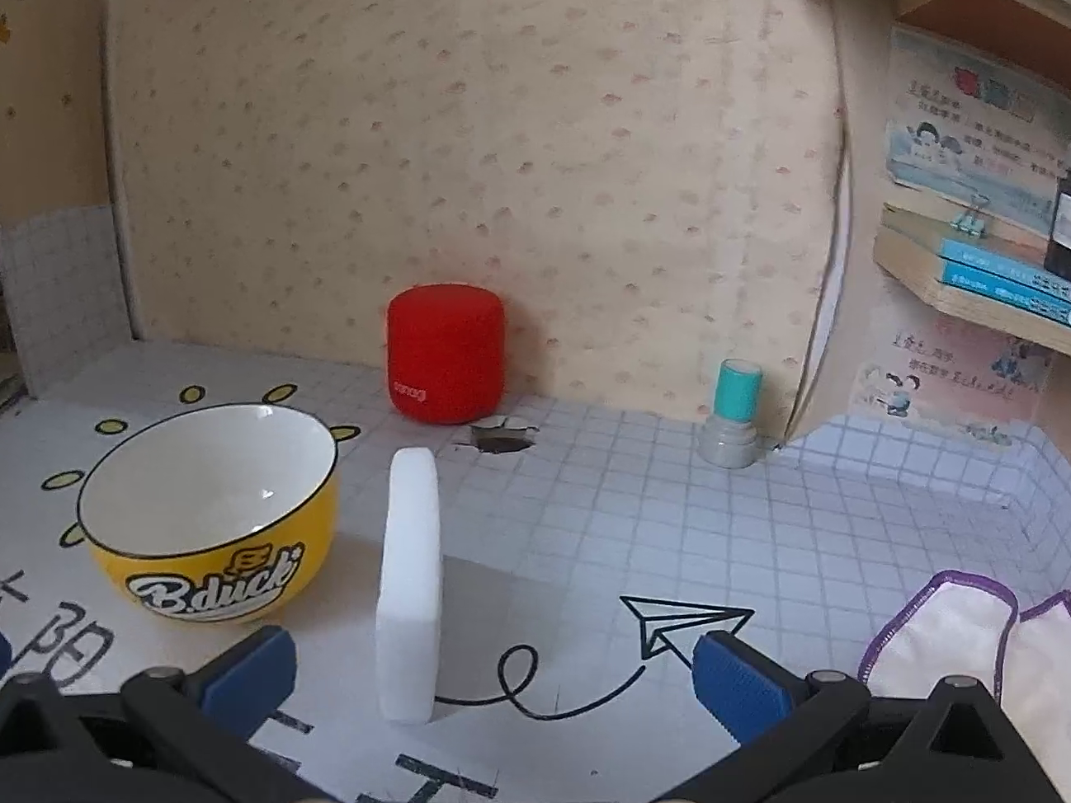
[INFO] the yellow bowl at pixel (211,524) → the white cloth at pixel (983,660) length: 38 centimetres.
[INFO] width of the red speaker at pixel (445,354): 8 centimetres.
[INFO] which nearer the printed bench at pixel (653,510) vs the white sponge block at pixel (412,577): The white sponge block.
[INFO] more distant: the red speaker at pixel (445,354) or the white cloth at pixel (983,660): The red speaker.
